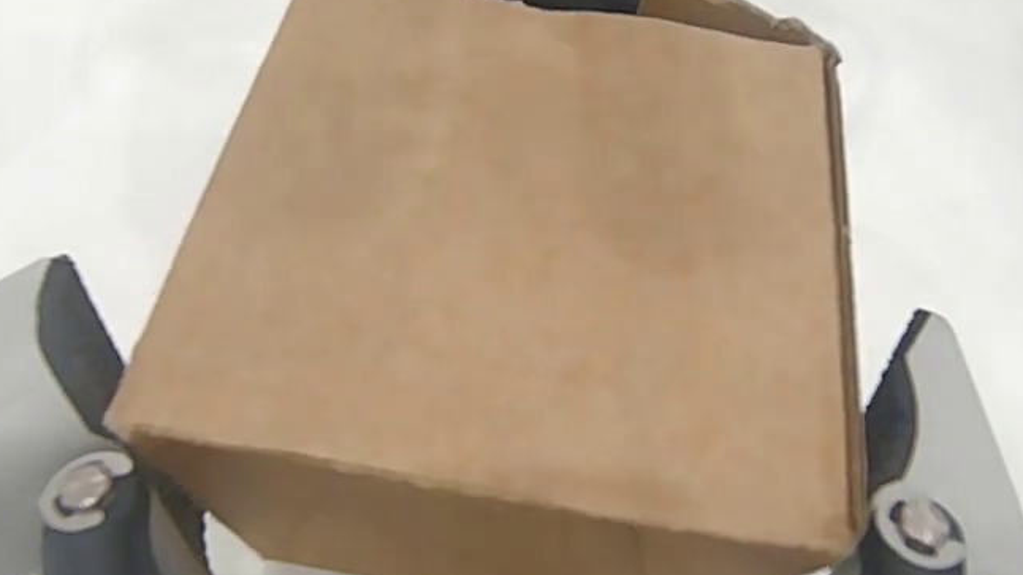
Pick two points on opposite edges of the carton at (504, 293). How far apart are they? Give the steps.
True span ≈ 8.1 cm
Opposite edges: (187, 228), (854, 365)
Span in the image = √((854 − 187)² + (365 − 228)²) = 681 px
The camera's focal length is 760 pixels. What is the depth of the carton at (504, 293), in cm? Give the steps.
Distance = focal length × true span / span in the image = 760 × 8.1 / 681 = 9.0 cm
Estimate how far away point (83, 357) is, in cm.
9.4
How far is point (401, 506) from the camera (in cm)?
8.5
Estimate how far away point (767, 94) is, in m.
0.11
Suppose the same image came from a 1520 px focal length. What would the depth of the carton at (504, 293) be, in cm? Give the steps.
Distance = focal length × true span / span in the image = 1520 × 8.1 / 681 = 18.1 cm
